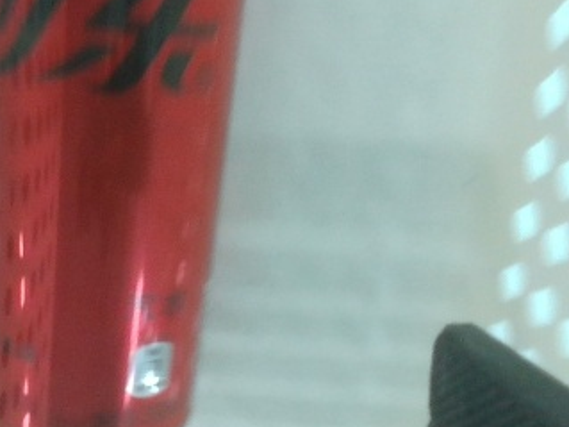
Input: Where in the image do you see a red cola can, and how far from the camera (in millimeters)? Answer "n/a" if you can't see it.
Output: 109,138, 158 mm
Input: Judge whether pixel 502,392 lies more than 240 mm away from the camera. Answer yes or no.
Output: No.
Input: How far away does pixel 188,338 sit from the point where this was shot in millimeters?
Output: 186 mm.
